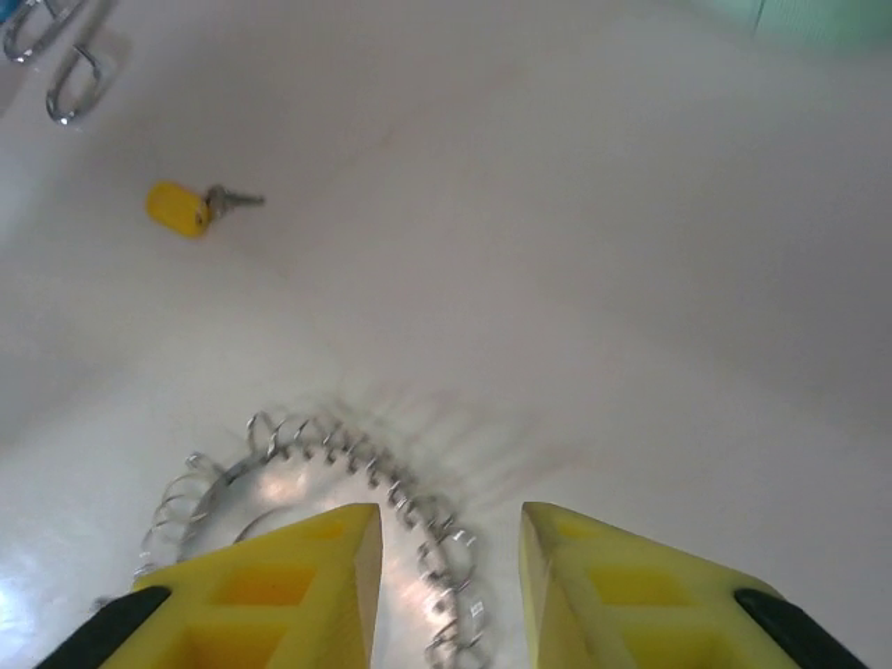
[request] Which way should the gripper move sideways to back away from the silver key at pixel (220, 201), left or right, from the camera's view?
[reply] right
[request] If the photo were flipped vertically, which side would the silver key at pixel (220, 201) be on, left or right?
[reply] left
[request] Suppose the picture is rotated 360 degrees. Which side of the gripper would the yellow key at pixel (177, 208) then be on, right or left?
[reply] left
